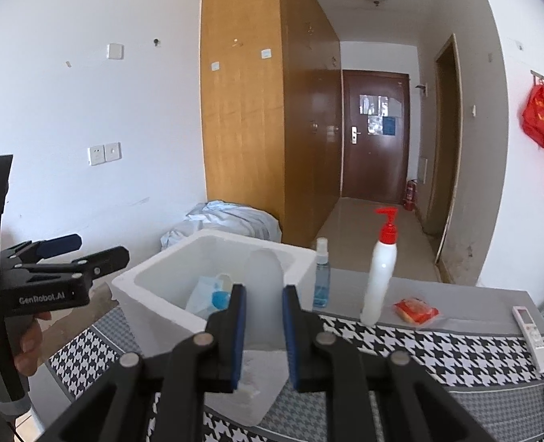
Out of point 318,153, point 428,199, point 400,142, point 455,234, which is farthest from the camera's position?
point 400,142

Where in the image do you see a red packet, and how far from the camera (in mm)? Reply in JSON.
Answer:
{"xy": [416, 311], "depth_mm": 364}

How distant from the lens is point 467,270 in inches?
48.06

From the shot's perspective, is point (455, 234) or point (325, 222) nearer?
point (455, 234)

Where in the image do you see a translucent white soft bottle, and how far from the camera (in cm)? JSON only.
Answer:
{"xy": [265, 289], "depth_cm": 12.8}

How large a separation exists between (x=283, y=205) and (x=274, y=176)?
0.187 metres

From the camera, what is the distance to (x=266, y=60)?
1234 millimetres

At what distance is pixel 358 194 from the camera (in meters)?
3.747

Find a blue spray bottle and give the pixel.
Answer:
(320, 275)

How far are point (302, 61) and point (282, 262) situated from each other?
174.7cm

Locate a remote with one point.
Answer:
(532, 329)

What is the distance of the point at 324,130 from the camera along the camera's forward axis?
7.777 ft

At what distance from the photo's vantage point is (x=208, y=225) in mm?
1435

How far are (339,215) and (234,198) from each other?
1793 millimetres

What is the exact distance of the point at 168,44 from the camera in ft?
3.629

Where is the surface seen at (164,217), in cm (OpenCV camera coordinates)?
(-64.1, -2.1, 137.8)

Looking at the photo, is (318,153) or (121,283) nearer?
(121,283)

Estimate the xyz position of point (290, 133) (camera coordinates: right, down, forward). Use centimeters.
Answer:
(11.4, -53.8, 145.1)

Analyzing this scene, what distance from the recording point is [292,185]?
1623mm

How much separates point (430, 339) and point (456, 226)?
171.4 cm

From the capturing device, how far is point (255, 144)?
1.460 m
